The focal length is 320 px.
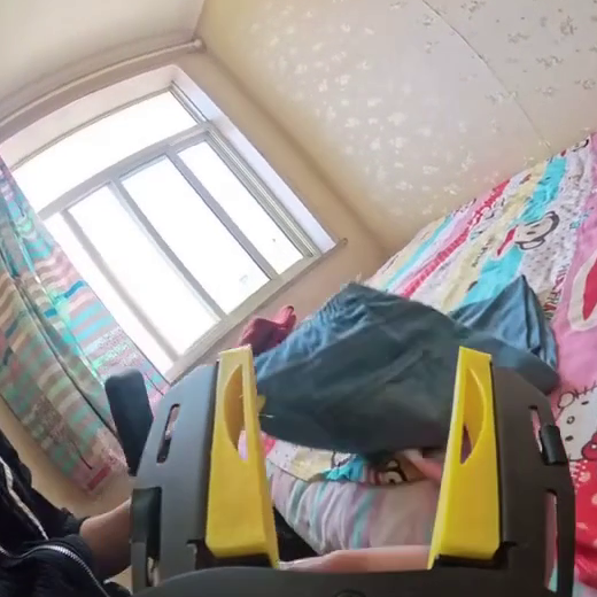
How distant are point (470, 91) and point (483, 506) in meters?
1.96

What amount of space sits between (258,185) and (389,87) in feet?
4.16

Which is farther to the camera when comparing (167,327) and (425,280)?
(167,327)

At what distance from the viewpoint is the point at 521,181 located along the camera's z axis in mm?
1214

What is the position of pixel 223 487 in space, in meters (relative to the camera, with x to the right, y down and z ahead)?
(-0.019, 0.042, 0.066)

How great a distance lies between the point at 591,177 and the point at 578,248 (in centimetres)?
53.4

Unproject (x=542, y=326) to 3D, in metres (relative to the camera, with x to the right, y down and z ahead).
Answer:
(0.334, 0.026, 0.364)

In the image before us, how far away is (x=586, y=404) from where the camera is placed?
21.4cm

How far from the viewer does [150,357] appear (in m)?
1.89

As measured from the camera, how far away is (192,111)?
2.58 meters

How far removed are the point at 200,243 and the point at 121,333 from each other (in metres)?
0.89

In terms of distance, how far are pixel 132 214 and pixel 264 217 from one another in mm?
992

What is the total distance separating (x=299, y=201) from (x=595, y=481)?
2.48 meters

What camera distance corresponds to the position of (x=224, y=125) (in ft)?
8.24

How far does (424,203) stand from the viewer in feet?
6.65

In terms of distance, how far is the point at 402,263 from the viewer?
1492 mm

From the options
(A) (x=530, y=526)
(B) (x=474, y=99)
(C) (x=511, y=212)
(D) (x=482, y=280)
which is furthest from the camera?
(B) (x=474, y=99)

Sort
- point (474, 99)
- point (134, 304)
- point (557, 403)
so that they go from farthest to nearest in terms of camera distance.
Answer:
point (134, 304) > point (474, 99) > point (557, 403)

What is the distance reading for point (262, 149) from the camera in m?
2.46

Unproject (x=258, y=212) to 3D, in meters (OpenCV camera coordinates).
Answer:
(-0.322, -0.680, 2.569)

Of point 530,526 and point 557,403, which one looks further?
point 557,403

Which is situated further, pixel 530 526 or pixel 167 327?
pixel 167 327

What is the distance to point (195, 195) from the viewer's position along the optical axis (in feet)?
7.84
